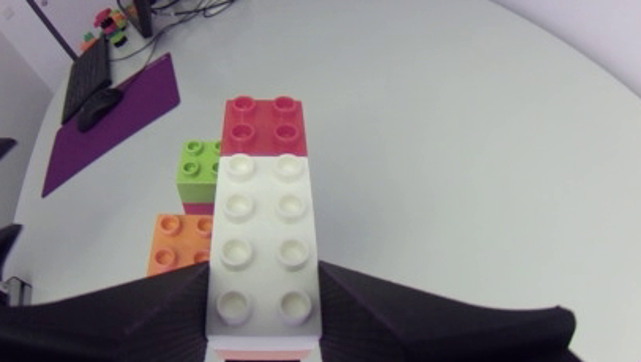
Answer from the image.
Q1. What's the straight distance from the surface at (499, 57) over to the surface at (507, 108)? Use a full sentence.
A1. The vector from the surface at (499, 57) to the surface at (507, 108) has a length of 0.094 m.

Q2. For this image, determine the depth of the surface at (38, 67). Use a full sentence.
A2. The surface at (38, 67) sits 1.939 m from the camera.

Q3. the depth at the surface at (240, 114)? Use a full sentence.
A3. From the lens, the surface at (240, 114) is about 0.138 m away.

Q4. Along the viewing direction, how far away is the surface at (507, 108)? Use a full sentence.
A4. Along the camera's viewing axis, the surface at (507, 108) is 0.357 m out.

Q5. how far is the surface at (498, 166) from the surface at (376, 11) in real life
Use a full sentence.
A5. The segment joining the surface at (376, 11) and the surface at (498, 166) has a length of 0.359 m.

Q6. Who is nearer to the camera, the surface at (149, 196) or the surface at (498, 166)? Use a full sentence.
A6. Between the surface at (498, 166) and the surface at (149, 196), the nearer to the camera turns out to be the surface at (498, 166).

Q7. Given the surface at (499, 57) and the surface at (376, 11), return the one farther from the camera. Use a full sentence.
A7. Between the surface at (499, 57) and the surface at (376, 11), the more distant from the lens is the surface at (376, 11).

